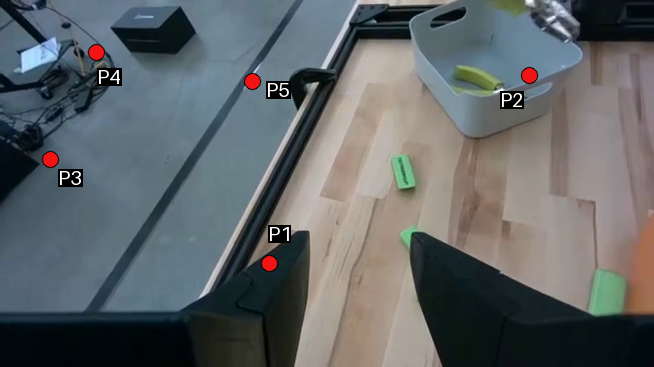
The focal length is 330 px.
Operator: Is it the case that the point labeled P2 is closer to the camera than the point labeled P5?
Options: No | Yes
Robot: Yes
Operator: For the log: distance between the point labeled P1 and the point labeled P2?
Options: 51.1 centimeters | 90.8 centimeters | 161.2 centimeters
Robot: 51.1 centimeters
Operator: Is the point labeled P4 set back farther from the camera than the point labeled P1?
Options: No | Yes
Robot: Yes
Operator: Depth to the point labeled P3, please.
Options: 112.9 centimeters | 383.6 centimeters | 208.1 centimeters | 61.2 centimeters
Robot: 208.1 centimeters
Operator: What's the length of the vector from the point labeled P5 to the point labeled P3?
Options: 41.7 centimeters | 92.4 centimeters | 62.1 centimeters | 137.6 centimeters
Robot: 137.6 centimeters
